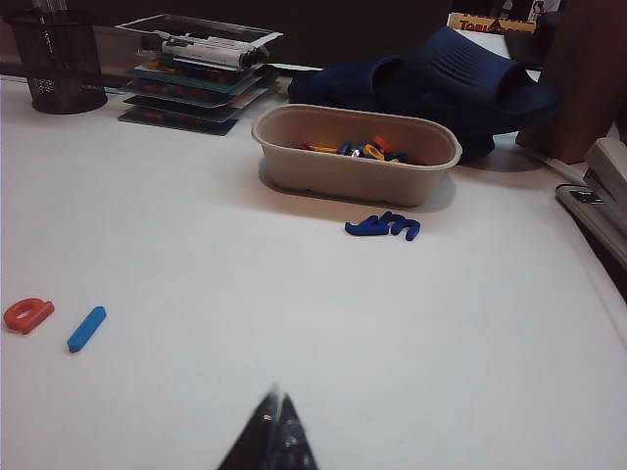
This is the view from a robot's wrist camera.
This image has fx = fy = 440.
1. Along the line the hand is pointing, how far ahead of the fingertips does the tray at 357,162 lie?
Approx. 28.8 cm
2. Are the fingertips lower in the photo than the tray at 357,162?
Yes
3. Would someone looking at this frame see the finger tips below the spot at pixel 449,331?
Yes
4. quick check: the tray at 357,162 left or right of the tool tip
Right
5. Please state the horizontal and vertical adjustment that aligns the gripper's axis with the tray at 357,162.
3.5 cm to the right, 6.2 cm down
